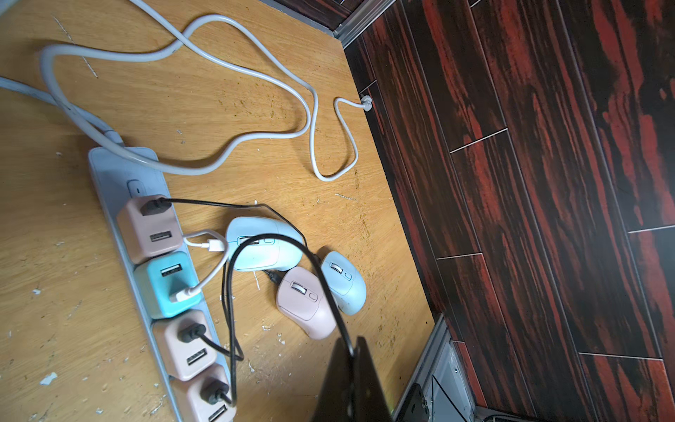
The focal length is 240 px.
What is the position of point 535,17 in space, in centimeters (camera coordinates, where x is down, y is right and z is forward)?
(-31.1, 31.9, 40.0)

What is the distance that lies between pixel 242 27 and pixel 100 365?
386 mm

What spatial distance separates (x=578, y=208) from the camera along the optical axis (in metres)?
0.43

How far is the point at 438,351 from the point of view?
56.8cm

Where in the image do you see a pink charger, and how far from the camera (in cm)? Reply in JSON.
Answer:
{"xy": [192, 395], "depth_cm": 16.1}

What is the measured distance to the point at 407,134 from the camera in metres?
0.57

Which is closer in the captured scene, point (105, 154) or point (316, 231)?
point (105, 154)

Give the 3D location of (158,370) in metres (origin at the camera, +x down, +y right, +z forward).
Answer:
(0.126, -0.163, 0.204)

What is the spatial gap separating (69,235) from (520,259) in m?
0.67

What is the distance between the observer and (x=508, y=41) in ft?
1.40

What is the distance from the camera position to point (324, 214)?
1.313ft

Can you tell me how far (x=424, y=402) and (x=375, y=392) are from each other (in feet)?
1.74

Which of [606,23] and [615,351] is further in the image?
[615,351]

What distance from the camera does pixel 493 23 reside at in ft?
1.42

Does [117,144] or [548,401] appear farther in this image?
[548,401]

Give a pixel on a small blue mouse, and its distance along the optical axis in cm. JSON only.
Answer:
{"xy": [342, 282], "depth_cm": 35.0}

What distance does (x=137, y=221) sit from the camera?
160 mm

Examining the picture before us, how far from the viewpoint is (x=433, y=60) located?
50.0 centimetres

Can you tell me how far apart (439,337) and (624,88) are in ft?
1.82

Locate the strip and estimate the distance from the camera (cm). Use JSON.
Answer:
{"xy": [110, 176], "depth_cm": 18.7}

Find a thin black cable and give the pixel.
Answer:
(275, 236)
